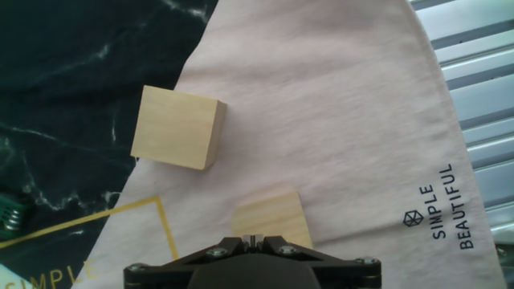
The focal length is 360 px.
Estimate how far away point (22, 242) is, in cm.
35.9
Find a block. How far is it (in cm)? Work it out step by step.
Location: (181, 116)
Endpoints: (171, 163), (185, 94)
Apparent span = √((185 − 171)² + (163 − 94)²) = 70 px
Actual span ≈ 5.7 cm
Distance = focal length × actual span / apparent span = 360 × 5.7 / 70 = 29.3 cm
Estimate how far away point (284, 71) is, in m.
0.341
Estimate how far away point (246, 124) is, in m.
0.346
